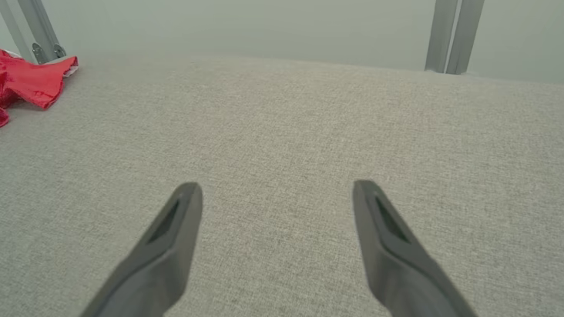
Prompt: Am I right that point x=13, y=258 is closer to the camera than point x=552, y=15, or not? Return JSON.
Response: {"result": true}

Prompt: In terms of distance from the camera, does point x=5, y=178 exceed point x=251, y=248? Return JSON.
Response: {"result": true}

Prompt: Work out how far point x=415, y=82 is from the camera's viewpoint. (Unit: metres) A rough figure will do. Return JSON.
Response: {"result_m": 0.43}

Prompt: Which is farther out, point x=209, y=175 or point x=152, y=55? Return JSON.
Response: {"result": "point x=152, y=55"}

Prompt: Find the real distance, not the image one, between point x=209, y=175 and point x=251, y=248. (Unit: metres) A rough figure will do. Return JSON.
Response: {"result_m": 0.08}

